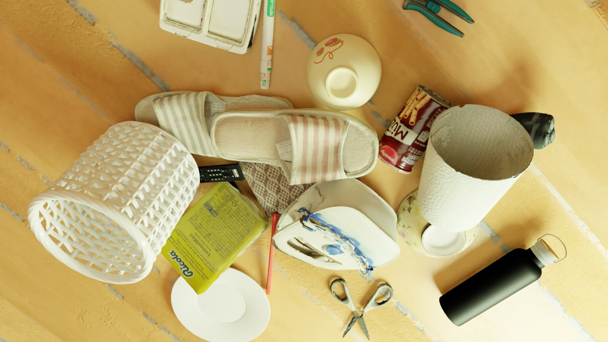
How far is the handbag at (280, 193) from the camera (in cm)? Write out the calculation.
Edges: (239, 162), (283, 211)
Real size across the view ~ 11.2 cm
Size in pixels = sqrt((283 - 239)**2 + (211 - 162)**2) = 66 px
Focal length ~ 440 px
Depth = focal length * real size / size in pixels = 440 * 11.2 / 66 = 74.7 cm
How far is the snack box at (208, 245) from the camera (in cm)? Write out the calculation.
Edges: (248, 198), (176, 270)
Real size across the view ~ 18.0 cm
Size in pixels = sqrt((248 - 176)**2 + (270 - 198)**2) = 102 px
Depth = focal length * real size / size in pixels = 440 * 18.0 / 102 = 77.6 cm
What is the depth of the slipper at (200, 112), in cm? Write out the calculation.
Edges: (146, 97), (291, 108)
Real size across the view ~ 24.0 cm
Size in pixels = sqrt((291 - 146)**2 + (108 - 97)**2) = 145 px
Depth = focal length * real size / size in pixels = 440 * 24.0 / 145 = 72.8 cm
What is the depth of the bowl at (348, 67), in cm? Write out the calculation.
Edges: (343, 33), (343, 111)
Real size across the view ~ 11.5 cm
Size in pixels = 111 - 33 = 78 px
Depth = focal length * real size / size in pixels = 440 * 11.5 / 78 = 64.9 cm
